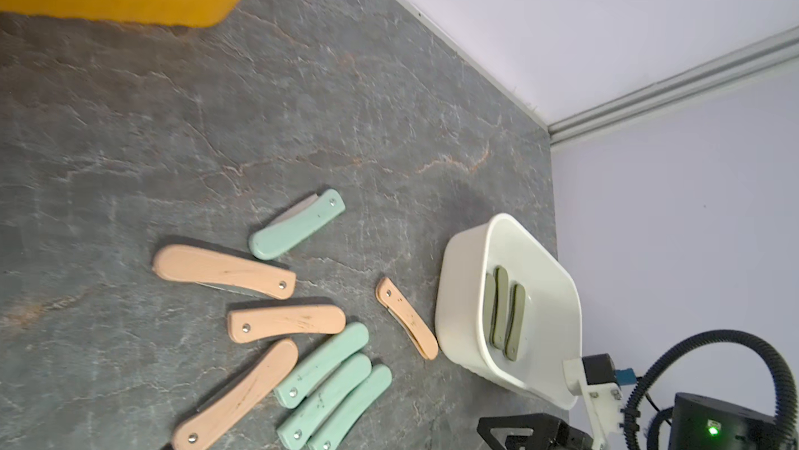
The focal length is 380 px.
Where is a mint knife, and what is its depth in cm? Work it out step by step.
Pixel: (297, 430)
Endpoints: (284, 444), (368, 358)
Span in the image = sqrt((368 - 284)**2 + (444 - 358)**2) = 120 px
Physical span ~ 9.5 cm
Distance from the camera = focal length * physical span / span in the image = 380 * 9.5 / 120 = 30.1 cm
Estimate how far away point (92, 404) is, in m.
0.21
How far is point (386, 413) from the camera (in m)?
0.35
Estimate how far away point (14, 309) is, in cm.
19.4
